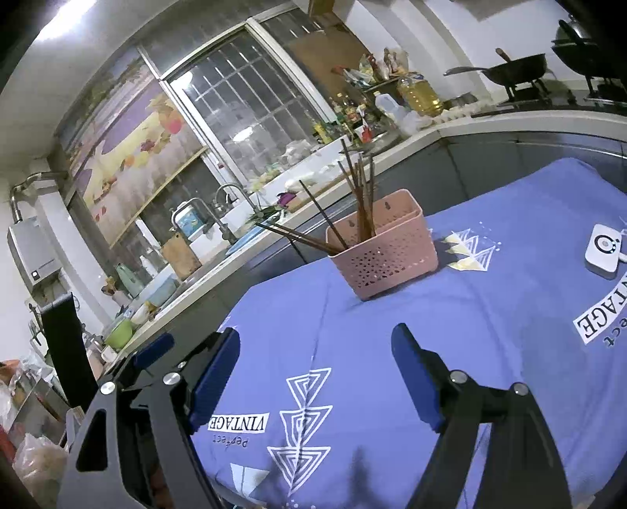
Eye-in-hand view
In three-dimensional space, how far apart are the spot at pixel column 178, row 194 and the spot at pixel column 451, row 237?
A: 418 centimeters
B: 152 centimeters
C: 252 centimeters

B

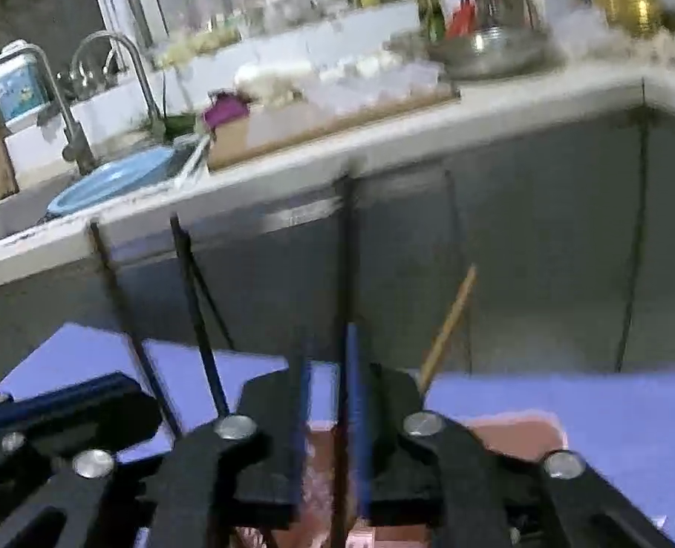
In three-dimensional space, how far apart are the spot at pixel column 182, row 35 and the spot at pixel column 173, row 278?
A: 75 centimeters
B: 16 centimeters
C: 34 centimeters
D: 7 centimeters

A

